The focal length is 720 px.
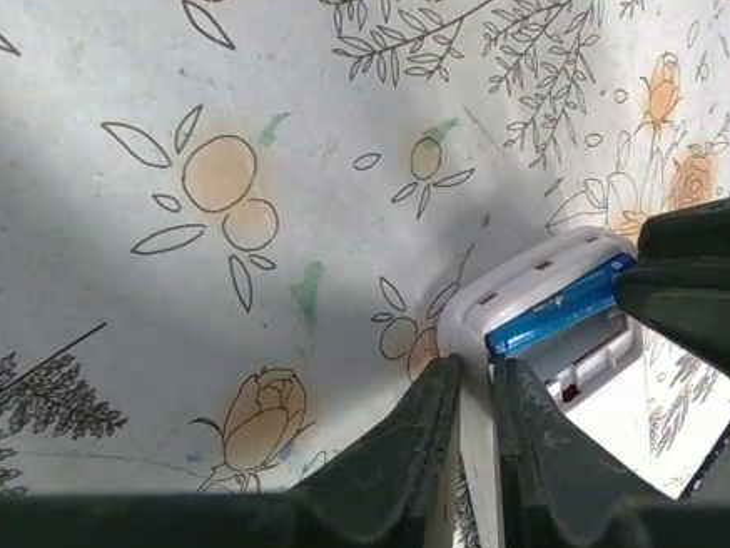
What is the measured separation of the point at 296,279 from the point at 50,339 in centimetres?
3.9

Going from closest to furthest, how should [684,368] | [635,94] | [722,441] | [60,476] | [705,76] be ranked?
1. [60,476]
2. [635,94]
3. [705,76]
4. [684,368]
5. [722,441]

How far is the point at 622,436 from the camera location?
21.4cm

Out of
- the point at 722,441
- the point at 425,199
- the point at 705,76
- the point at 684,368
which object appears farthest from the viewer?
the point at 722,441

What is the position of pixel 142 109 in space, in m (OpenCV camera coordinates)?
(-0.031, -0.023, 0.109)

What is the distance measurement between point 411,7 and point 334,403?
7.6cm

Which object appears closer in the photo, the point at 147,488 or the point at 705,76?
the point at 147,488

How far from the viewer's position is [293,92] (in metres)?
0.12

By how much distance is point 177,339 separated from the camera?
11.9cm

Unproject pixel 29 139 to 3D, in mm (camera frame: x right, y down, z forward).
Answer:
(-42, -17, 101)

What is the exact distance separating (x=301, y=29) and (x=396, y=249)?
4.4 centimetres

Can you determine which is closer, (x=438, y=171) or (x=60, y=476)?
(x=60, y=476)

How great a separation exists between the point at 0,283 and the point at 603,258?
11.2cm

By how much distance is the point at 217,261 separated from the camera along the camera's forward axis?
120 mm

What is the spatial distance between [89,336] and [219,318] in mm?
20

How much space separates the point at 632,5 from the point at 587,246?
6.7 centimetres

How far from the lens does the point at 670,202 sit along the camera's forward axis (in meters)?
0.21

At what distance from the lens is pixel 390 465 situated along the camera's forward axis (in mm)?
87

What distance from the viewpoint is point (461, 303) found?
152 millimetres

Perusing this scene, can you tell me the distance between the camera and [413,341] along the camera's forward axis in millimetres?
151

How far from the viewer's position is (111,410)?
0.12 meters

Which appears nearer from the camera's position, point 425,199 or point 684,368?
point 425,199

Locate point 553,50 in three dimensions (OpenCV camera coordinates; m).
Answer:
(0.043, -0.051, 0.160)
